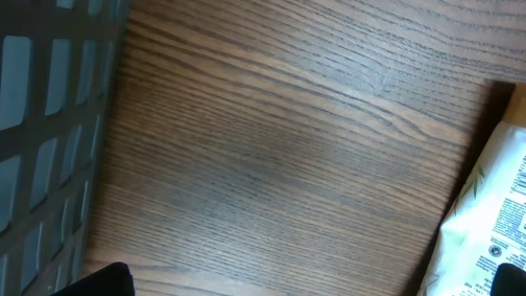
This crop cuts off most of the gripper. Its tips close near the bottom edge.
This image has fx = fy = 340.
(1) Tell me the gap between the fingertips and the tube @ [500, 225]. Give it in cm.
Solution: 19.8
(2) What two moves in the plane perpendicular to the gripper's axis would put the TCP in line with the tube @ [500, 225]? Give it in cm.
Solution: 13.7 right, 7.2 down
